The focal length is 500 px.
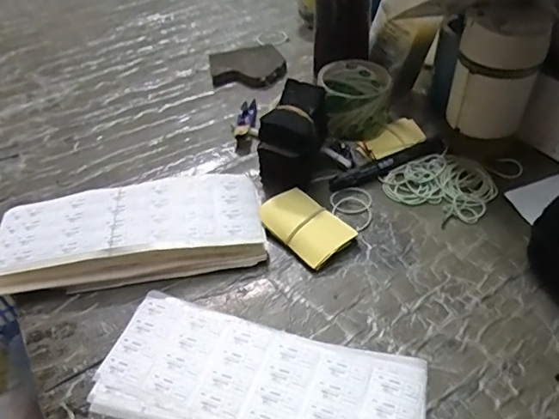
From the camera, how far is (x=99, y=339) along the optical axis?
0.438m

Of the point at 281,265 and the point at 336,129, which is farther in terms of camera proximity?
the point at 336,129

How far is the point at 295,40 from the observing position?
0.791 m

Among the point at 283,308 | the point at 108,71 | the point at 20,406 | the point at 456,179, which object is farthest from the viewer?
the point at 20,406

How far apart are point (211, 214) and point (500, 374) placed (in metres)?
0.288

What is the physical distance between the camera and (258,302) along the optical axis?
45.9 centimetres

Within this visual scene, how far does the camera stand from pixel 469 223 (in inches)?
20.07

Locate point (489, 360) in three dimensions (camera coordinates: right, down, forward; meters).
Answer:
(0.172, 0.123, 0.408)

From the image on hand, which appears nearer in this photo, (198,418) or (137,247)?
(198,418)

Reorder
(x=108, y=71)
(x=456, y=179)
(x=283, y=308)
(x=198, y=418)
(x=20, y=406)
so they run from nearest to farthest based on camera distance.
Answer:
(x=198, y=418), (x=283, y=308), (x=456, y=179), (x=108, y=71), (x=20, y=406)

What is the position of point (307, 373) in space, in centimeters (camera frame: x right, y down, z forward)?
(2.3, 13.3, 40.5)

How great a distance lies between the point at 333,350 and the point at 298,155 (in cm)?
20.4

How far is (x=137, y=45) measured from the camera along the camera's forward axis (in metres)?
0.809

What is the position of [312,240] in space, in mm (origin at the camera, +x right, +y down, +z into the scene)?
(32, 31, 489)

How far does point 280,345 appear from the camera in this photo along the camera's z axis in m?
0.425

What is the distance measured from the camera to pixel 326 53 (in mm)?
639

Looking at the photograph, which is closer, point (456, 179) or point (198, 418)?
point (198, 418)

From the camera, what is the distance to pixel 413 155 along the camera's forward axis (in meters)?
0.571

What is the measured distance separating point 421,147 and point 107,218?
35.2 centimetres

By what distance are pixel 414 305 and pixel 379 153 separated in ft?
0.652

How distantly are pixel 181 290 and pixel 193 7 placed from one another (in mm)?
617

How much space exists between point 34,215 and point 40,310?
3.89 inches

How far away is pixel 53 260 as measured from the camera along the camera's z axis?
18.20 inches
